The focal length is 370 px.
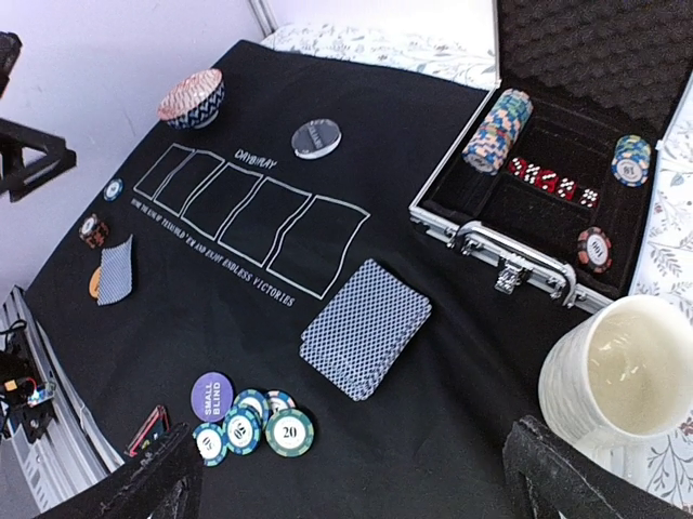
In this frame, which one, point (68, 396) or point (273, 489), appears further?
point (68, 396)

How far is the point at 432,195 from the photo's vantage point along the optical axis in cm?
32.4

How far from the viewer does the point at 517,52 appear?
0.325 meters

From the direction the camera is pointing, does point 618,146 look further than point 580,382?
Yes

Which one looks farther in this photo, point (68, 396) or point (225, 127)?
point (225, 127)

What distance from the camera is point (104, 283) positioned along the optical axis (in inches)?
15.82

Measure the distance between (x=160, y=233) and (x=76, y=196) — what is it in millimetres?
282

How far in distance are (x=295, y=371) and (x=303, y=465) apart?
0.080 m

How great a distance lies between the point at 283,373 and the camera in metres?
0.299

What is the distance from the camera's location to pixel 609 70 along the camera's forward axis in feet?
0.873

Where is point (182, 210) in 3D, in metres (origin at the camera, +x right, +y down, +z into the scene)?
(-0.208, -0.059, 0.428)

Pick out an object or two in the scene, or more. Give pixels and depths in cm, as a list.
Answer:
- purple button (211,395): 30.2 cm
- open metal case (541,184): 31.4 cm
- cream mug (628,373): 22.1 cm

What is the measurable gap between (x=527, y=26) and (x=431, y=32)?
0.252 meters

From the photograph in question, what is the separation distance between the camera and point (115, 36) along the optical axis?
45.7cm

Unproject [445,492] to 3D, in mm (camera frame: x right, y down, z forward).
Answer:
(69, 168, 221)

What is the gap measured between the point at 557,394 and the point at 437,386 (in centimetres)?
9.0

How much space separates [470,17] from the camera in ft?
1.430

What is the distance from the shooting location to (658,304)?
0.564 ft
